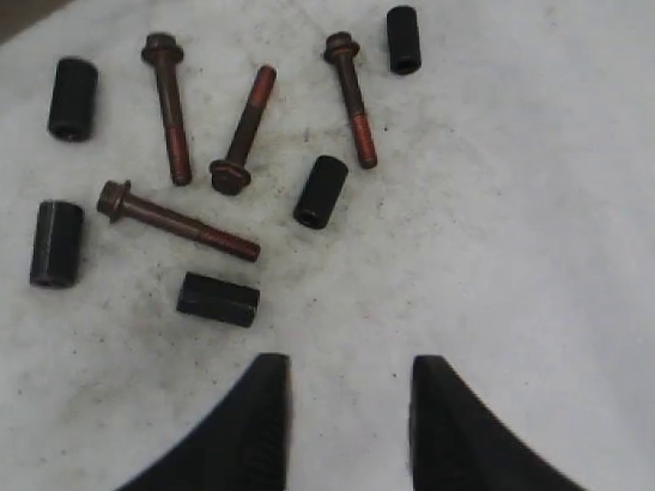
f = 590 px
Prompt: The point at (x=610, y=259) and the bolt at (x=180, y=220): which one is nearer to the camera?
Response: the bolt at (x=180, y=220)

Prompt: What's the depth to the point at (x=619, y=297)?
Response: about 33.2 centimeters

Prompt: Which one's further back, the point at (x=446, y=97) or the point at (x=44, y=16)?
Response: the point at (x=446, y=97)

